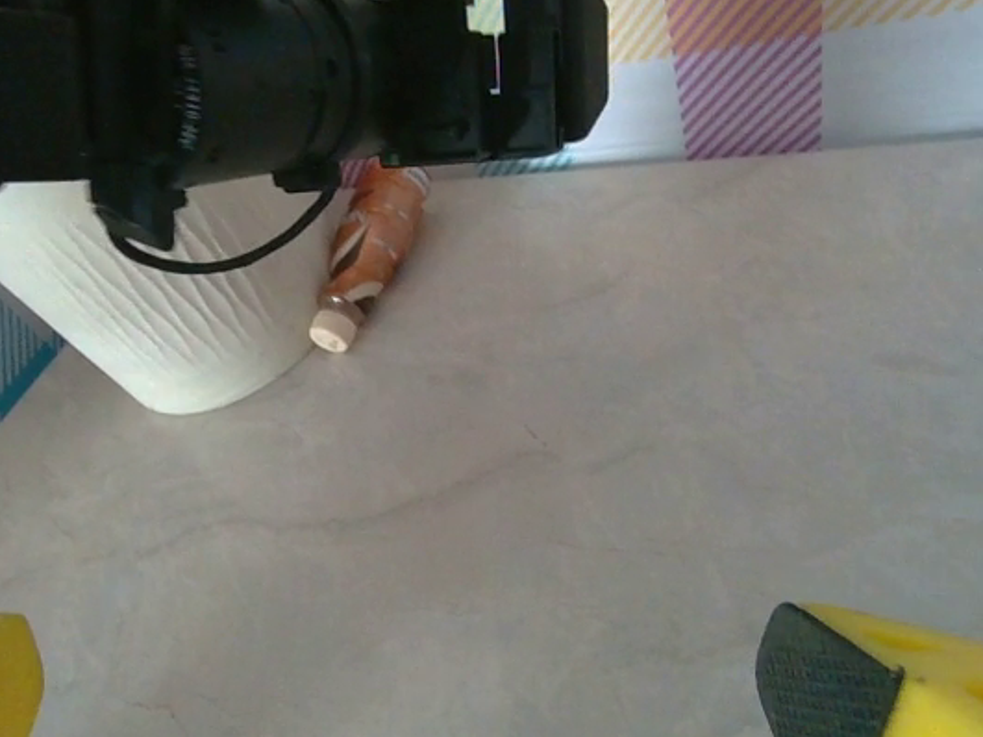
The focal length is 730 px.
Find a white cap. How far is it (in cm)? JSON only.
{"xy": [332, 332], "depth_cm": 53.0}
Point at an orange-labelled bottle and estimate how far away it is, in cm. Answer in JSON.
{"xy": [378, 232], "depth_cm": 54.5}
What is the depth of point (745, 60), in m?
0.47
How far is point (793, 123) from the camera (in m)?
0.49
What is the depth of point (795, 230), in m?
0.45
